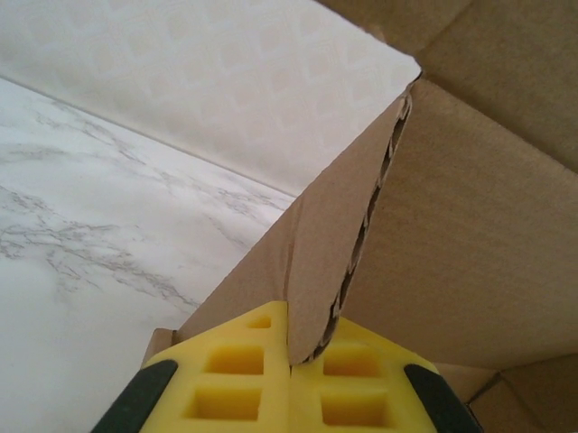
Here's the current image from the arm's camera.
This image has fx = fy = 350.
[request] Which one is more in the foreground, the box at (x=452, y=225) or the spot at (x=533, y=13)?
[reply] The spot at (x=533, y=13)
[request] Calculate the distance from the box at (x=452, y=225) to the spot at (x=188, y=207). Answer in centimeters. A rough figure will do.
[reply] 27 cm
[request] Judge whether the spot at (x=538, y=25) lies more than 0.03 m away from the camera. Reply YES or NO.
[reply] YES
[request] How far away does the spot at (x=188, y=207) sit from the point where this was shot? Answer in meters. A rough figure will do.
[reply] 0.34 m
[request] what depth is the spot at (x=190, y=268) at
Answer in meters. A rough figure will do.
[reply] 0.28 m
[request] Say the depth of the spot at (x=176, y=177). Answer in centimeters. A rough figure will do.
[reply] 38 cm
